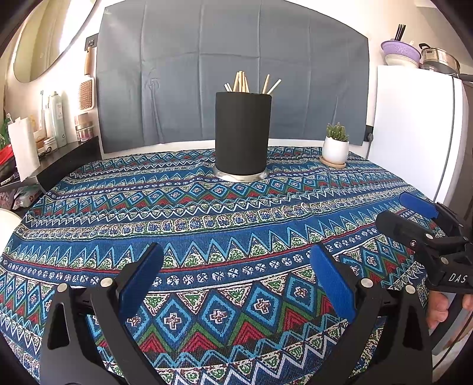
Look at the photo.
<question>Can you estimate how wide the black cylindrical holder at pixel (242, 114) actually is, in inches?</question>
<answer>Approximately 4.0 in.</answer>
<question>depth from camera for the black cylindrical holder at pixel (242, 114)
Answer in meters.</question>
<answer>Approximately 0.290 m.</answer>
